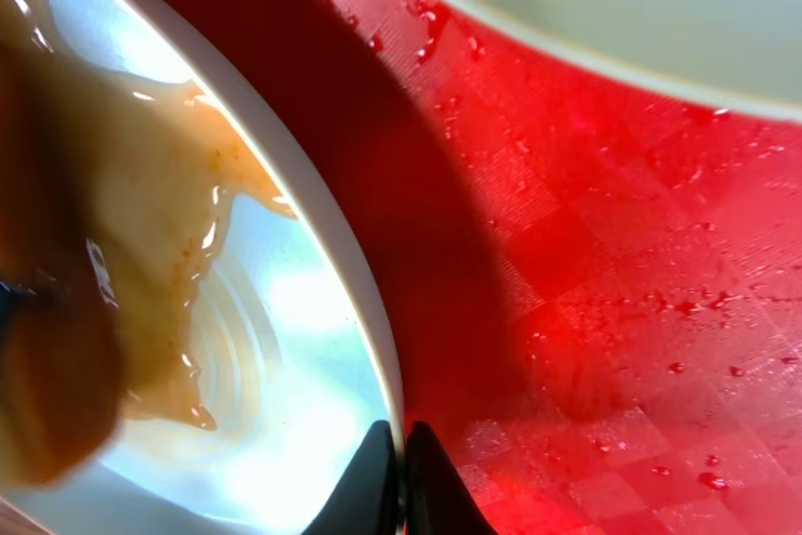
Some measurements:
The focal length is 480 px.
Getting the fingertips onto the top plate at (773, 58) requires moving 4.5 cm to the right, 7.0 cm up and 0.9 cm back.
